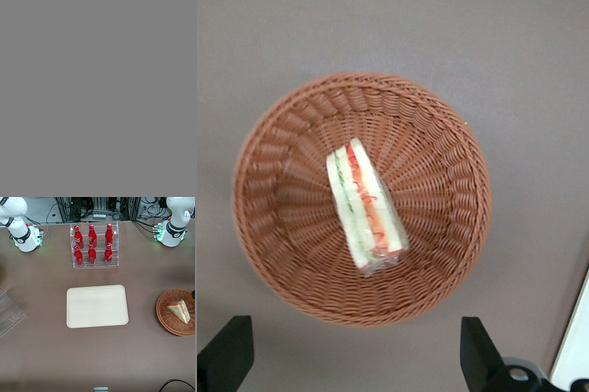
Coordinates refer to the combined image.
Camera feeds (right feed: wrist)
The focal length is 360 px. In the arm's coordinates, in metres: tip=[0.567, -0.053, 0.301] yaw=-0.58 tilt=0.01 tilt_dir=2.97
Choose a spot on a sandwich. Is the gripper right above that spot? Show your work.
Sandwich: at (365, 208)
Spot straight below the gripper: (374, 231)
Offset right in the picture ≈ -0.008 m
Offset up in the picture ≈ 0.018 m
Picture right, in the arm's axes = (cos(yaw), sin(yaw)) = (cos(-0.58), sin(-0.58)) = (0.836, -0.548)
Picture up, in the arm's axes = (-sin(yaw), cos(yaw)) = (0.548, 0.836)
Move = offset right · picture right + offset up · picture up = -0.008 · (0.836, -0.548) + 0.018 · (0.548, 0.836) = (0.003, 0.019) m
Target = tip + move = (0.567, -0.053) + (0.003, 0.019) = (0.570, -0.034) m
Length of the move = √(0.003² + 0.019²) = 0.019 m
Lined up (within 0.02 m)? 0.019 < 0.02, so yes
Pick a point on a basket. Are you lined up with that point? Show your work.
Basket: at (443, 153)
Spot straight below the gripper: (374, 231)
Offset right in the picture ≈ 0.080 m
Offset up in the picture ≈ 0.071 m
Picture right, in the arm's axes = (cos(yaw), sin(yaw)) = (cos(-0.58), sin(-0.58)) = (0.836, -0.548)
Picture up, in the arm's axes = (-sin(yaw), cos(yaw)) = (0.548, 0.836)
Move = offset right · picture right + offset up · picture up = 0.080 · (0.836, -0.548) + 0.071 · (0.548, 0.836) = (0.106, 0.016) m
Target = tip + move = (0.567, -0.053) + (0.106, 0.016) = (0.673, -0.037) m
Length of the move = √(0.106² + 0.016²) = 0.107 m
Lined up (within 0.02 m)? 0.107 ≥ 0.02, so no
